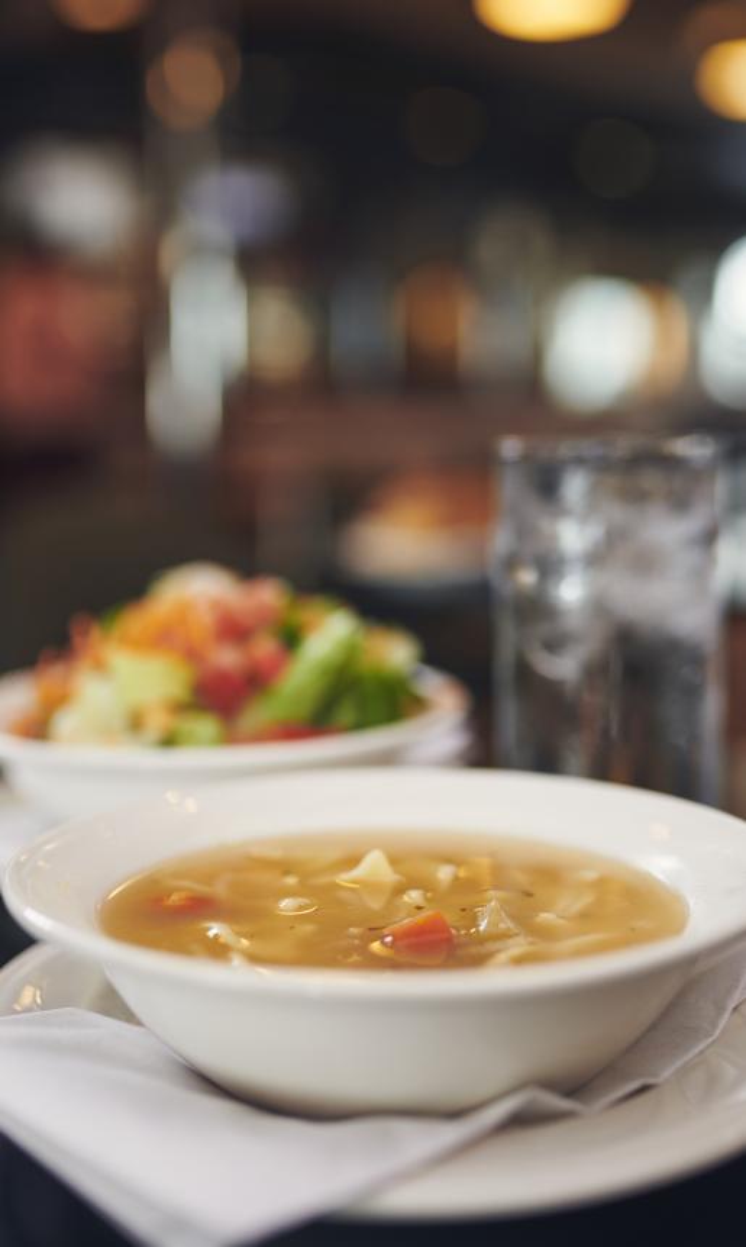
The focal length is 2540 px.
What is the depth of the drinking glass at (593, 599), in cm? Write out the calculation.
Edge pixels: (609, 441), (609, 782)
Real span ≈ 11.0 cm
Span in the image = 782 - 441 = 341 px
Depth = focal length × real span / span in the image = 2540 × 11.0 / 341 = 81.9 cm
